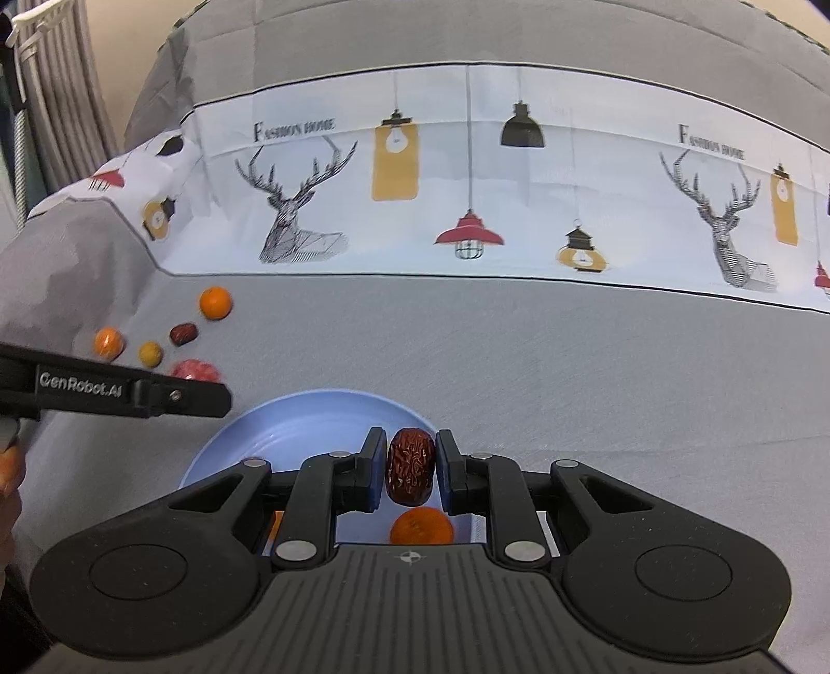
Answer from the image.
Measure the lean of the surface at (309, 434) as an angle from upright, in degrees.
76°
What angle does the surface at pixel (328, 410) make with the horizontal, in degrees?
46°
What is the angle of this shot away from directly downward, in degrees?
47°
